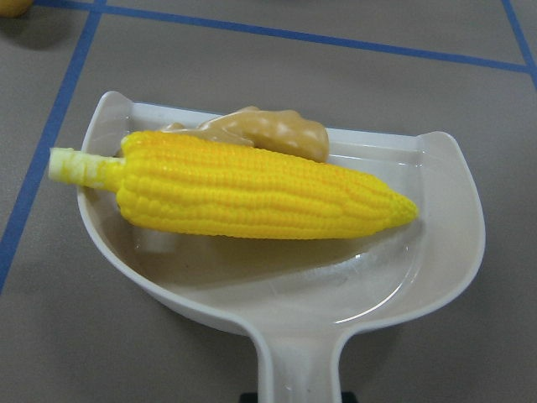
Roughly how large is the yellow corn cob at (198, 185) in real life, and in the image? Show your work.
Physical size ~ 20.8 cm
Edge pixels: (50, 167), (417, 212)
Size in the image = sqrt((417 - 50)**2 + (212 - 167)**2) = 370 px
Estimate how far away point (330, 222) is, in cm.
21.2
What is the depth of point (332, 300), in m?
0.23
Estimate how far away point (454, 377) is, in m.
0.23
